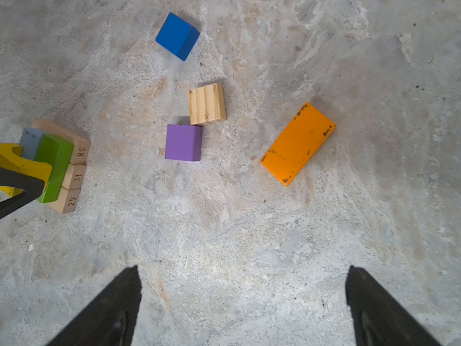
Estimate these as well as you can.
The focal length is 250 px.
sideways and up-down TCP shift to the dark-blue cube at column 176, row 35	left: 5.7 centimetres, up: 6.1 centimetres
claw alignment to the ribbed tan block at column 206, row 103	left: 2.8 centimetres, up: 1.3 centimetres
the ribbed tan block at column 206, row 103 ahead of fingertips along the gripper's pointing direction	15.0 centimetres
fingertip-to-orange bar at column 298, row 144 lateral offset	right: 4.6 centimetres
fingertip plane to the dark-blue cube at column 176, row 35	18.9 centimetres
tool tip to the purple cube at column 183, row 143 along axis	13.9 centimetres
remaining end effector advance to the orange bar at column 298, row 144	11.1 centimetres
gripper lateral delta to the purple cube at column 183, row 143	left: 4.9 centimetres
